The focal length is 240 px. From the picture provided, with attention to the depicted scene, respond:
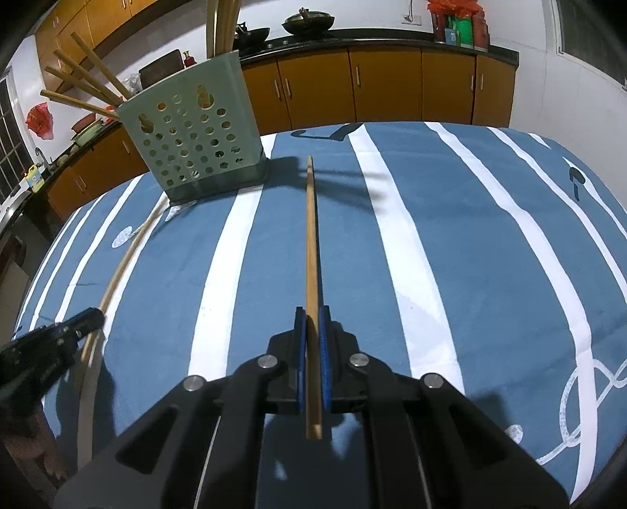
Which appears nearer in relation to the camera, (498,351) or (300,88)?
(498,351)

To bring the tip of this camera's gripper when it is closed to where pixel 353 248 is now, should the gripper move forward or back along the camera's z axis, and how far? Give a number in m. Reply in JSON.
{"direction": "forward", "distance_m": 0.042}

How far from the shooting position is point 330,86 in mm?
1082

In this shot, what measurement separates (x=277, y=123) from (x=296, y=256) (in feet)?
4.398

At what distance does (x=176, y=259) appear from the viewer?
19.5 cm

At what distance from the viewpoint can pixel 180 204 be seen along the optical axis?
0.256m

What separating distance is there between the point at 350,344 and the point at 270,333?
66 millimetres

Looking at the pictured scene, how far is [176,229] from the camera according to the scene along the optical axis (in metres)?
0.224

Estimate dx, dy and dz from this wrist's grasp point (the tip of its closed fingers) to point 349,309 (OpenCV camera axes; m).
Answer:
(0.022, -0.004, 0.011)

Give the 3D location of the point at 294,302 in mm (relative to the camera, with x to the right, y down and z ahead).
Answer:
(-11, 30, 150)

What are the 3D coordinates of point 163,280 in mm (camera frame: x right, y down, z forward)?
(-129, 22, 180)

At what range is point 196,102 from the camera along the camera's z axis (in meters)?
0.167

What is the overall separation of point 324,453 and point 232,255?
0.154 m

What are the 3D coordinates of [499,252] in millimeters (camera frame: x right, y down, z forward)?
(145, -2, 144)

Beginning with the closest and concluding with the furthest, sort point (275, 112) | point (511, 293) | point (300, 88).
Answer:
point (511, 293) < point (300, 88) < point (275, 112)

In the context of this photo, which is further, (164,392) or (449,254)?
(449,254)

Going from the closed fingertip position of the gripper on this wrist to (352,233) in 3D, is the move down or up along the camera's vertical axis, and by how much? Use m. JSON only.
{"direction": "up", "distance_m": 0.053}

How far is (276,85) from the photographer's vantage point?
1.065m

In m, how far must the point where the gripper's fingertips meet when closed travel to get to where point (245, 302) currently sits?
0.053

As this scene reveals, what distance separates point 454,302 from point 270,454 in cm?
13.8

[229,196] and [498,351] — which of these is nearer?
[498,351]

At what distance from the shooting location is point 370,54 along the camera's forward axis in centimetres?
91.8

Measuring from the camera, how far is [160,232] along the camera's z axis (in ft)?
0.744

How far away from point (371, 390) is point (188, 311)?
14.4 centimetres

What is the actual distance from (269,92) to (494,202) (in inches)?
51.70

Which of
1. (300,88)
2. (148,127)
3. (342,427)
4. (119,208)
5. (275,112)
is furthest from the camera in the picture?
(275,112)

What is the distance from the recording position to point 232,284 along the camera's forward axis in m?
0.166
